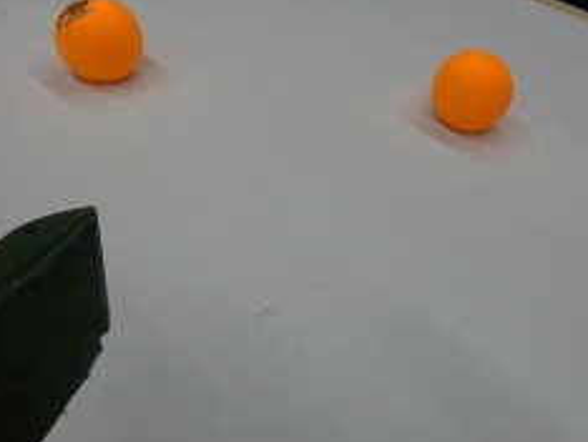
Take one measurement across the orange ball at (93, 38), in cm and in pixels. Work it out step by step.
True size ≈ 3.7 cm
Edges: (56, 38), (141, 38)
Size in pixels = 141 - 56 = 85 px
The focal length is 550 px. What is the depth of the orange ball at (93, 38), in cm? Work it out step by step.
Distance = focal length × true size / size in pixels = 550 × 3.7 / 85 = 23.9 cm
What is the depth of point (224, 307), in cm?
17.9
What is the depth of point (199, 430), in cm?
14.8
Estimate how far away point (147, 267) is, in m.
0.187
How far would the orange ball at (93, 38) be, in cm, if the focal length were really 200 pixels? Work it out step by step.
Distance = focal length × true size / size in pixels = 200 × 3.7 / 85 = 8.7 cm
